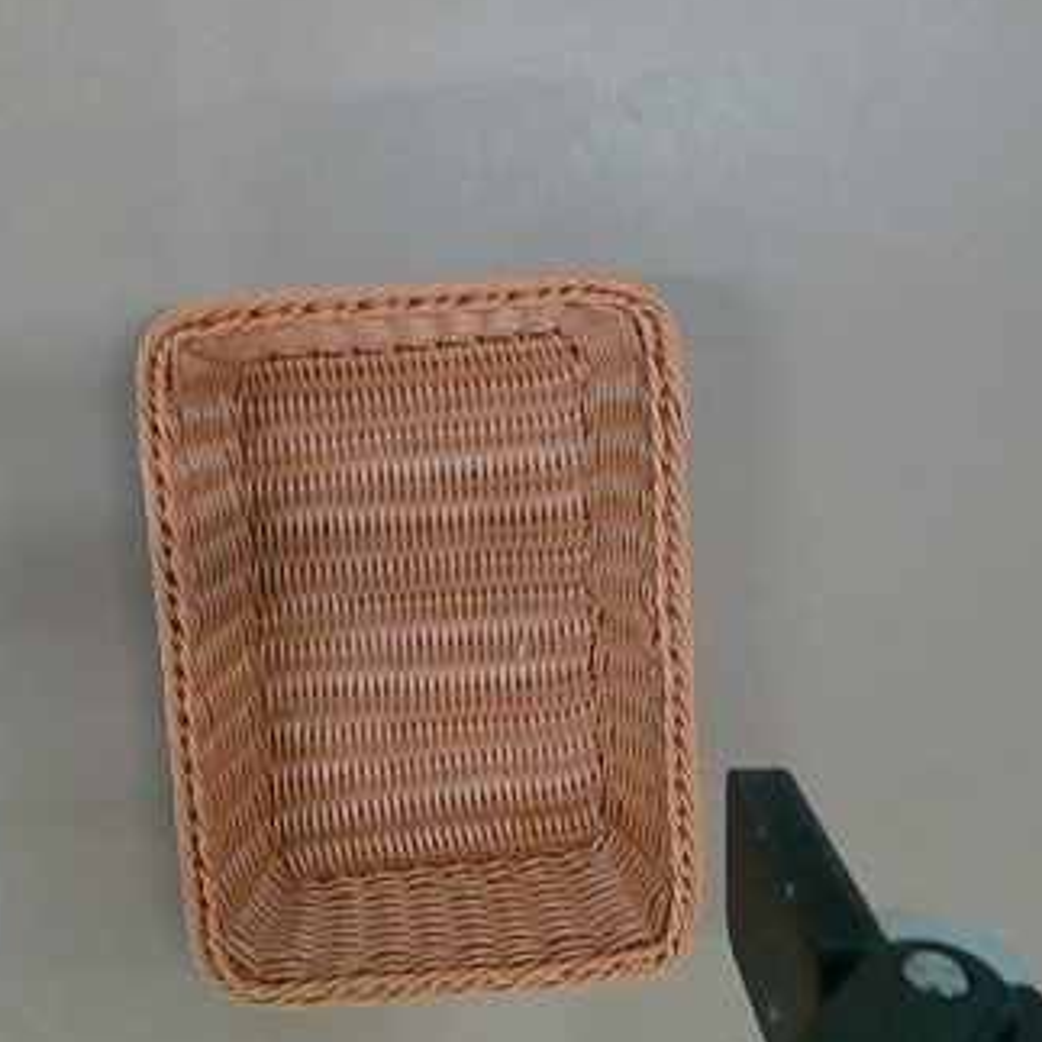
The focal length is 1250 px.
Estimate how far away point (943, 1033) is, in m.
0.097
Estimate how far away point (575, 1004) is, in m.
0.653
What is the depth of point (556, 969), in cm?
56.1
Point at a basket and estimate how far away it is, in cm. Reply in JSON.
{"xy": [417, 488], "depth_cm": 62.3}
